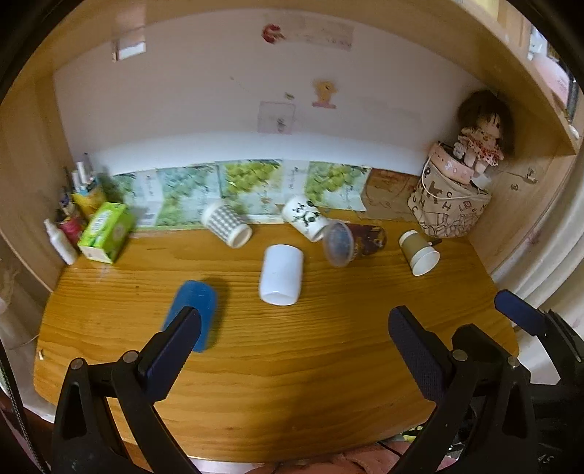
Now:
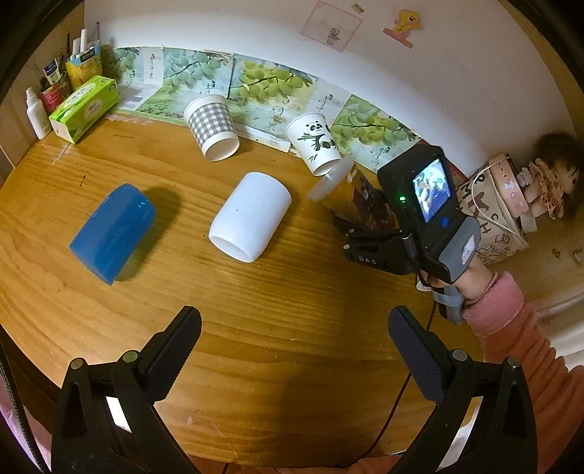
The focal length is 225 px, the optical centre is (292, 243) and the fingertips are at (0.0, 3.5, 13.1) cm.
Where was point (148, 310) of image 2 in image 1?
[235, 361]
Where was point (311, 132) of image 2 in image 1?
[298, 214]
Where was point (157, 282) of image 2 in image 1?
[235, 340]
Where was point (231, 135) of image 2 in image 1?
[245, 226]
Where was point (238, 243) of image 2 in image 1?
[285, 292]
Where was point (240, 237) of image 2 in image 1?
[283, 288]
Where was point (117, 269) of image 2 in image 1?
[203, 341]
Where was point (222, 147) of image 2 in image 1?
[241, 236]
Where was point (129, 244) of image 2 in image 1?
[207, 320]
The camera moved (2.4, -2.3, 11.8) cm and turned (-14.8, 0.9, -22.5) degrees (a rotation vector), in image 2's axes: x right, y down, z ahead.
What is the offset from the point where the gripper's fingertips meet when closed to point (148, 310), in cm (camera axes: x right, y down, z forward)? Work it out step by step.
Match in image 1: (235, 361)
Lens distortion: too large to triangulate
Depth: about 20.1 cm
Right of the camera: about -15.7 cm
Down from the camera: about 7.3 cm
From the fingertips = (right, down, depth) - fingertips = (-15.7, 7.3, 20.1) - (0.0, 3.5, 13.1) = (-15.7, 3.8, 7.0) cm
If I closed now, would that point be between the fingertips? no
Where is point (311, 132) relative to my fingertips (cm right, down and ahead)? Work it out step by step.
Match in image 1: (298, 214)
Lens distortion: too large to triangulate
Depth: about 29.4 cm
Right of the camera: about 2.8 cm
Down from the camera: about -16.0 cm
From the fingertips = (right, down, depth) - fingertips = (2.8, -16.0, 29.4) - (0.0, 3.5, 13.1) = (2.8, -19.5, 16.3) cm
If I closed now, would that point be between the fingertips? no
